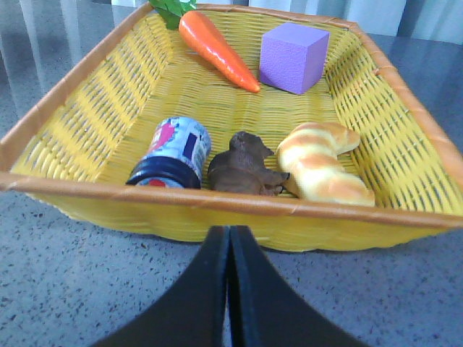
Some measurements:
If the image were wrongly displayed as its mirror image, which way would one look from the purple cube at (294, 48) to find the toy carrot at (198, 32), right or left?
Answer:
right
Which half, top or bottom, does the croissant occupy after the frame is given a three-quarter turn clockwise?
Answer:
top
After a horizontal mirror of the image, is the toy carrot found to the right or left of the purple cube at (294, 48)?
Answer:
right
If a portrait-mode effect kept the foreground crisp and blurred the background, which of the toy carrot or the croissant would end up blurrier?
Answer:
the toy carrot
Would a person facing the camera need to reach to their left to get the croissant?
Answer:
yes
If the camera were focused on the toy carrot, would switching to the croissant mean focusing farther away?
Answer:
no
